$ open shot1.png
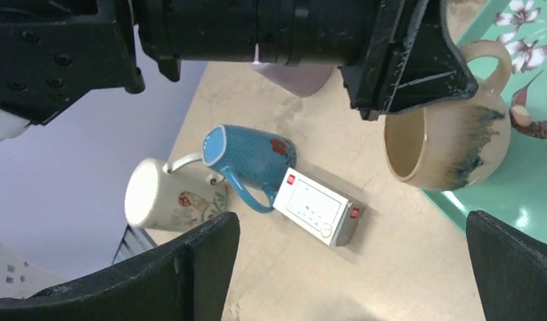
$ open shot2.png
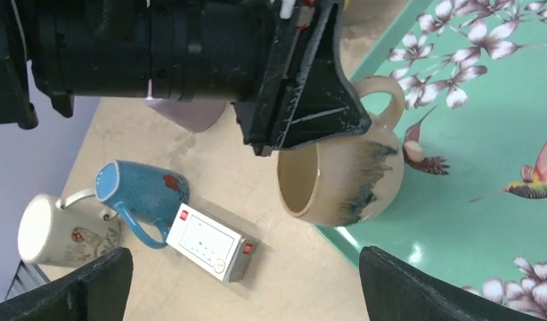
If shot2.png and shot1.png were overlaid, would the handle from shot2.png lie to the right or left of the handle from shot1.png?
left

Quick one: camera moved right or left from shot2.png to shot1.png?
left

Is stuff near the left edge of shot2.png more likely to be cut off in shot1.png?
no

